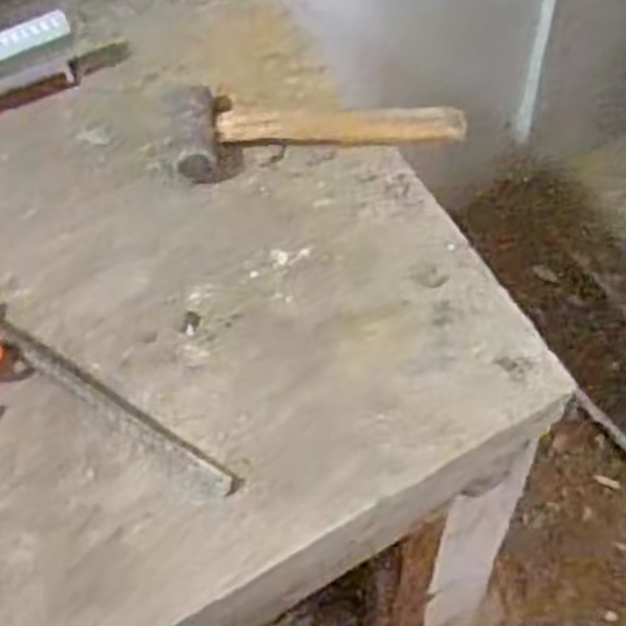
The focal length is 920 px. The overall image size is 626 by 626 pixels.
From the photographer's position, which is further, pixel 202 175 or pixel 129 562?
pixel 202 175

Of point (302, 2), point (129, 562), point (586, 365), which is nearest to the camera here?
point (129, 562)

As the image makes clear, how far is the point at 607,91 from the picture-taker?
4.919 ft

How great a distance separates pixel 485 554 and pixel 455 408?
24.06 inches

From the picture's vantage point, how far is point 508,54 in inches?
50.73

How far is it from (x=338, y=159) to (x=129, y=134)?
0.194 m

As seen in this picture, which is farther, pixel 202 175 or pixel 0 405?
pixel 202 175

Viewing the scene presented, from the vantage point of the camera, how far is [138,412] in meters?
0.696

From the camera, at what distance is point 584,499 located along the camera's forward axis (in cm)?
132.4

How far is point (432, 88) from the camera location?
1.260 m

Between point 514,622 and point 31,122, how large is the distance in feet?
2.897

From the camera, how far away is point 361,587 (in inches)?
49.65

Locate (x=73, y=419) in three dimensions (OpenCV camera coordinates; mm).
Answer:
(-177, 78, 692)

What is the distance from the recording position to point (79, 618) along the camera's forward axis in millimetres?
625

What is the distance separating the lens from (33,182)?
803 mm

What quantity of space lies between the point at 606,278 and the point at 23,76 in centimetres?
99.7

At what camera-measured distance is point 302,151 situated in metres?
0.814

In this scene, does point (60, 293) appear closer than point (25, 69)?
Yes

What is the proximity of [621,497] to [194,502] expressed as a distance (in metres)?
0.858

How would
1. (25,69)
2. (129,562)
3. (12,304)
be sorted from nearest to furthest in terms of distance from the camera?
(129,562)
(12,304)
(25,69)

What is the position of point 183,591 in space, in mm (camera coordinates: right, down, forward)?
(-86, 184, 630)

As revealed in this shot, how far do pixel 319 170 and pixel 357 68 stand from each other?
0.438 meters

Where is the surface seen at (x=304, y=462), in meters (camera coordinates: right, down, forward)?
(-0.006, 0.106, 0.666)
